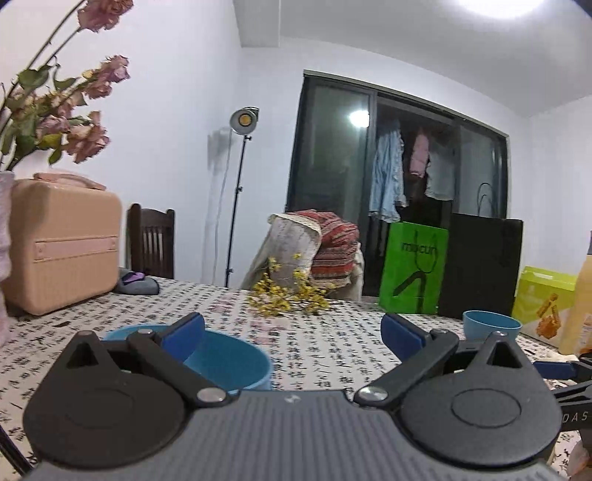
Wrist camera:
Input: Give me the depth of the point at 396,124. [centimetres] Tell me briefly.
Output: In this image, the depth of the point at 396,124 is roughly 271.7 cm.
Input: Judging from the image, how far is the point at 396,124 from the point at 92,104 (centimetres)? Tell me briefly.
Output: The point at 396,124 and the point at 92,104 are 292.0 cm apart.
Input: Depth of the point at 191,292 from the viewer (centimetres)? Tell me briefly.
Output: The distance between the lens and the point at 191,292 is 71.1 cm.
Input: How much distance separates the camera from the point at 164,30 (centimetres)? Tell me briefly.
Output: The point at 164,30 is at a depth of 77.5 cm.
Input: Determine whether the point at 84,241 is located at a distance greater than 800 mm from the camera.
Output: No
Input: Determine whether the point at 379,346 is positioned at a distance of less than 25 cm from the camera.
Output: No
